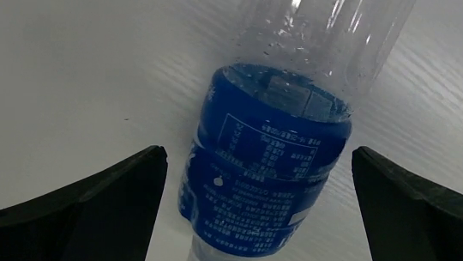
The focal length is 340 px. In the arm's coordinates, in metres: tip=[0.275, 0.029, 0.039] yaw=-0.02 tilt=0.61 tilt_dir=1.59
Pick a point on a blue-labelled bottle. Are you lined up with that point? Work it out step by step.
Blue-labelled bottle: pixel (270, 169)
Spot straight below the gripper: (259, 151)
Gap right in the picture ≈ 0.006 m
Gap up in the picture ≈ 0.004 m
Picture right, in the arm's axes = (cos(yaw), sin(yaw)) = (cos(-0.02), sin(-0.02)) = (1.000, -0.020)
Picture up, in the arm's axes = (-sin(yaw), cos(yaw)) = (0.020, 1.000)
Move = gap right * picture right + gap up * picture up = 0.006 * (1.000, -0.020) + 0.004 * (0.020, 1.000) = (0.006, 0.004) m
New position = tip + move = (0.275, 0.029) + (0.006, 0.004) = (0.281, 0.033) m
Length of the move = sqrt(0.006^2 + 0.004^2) = 0.007 m
Lined up (within 0.02 m)? 0.007 < 0.02, so yes
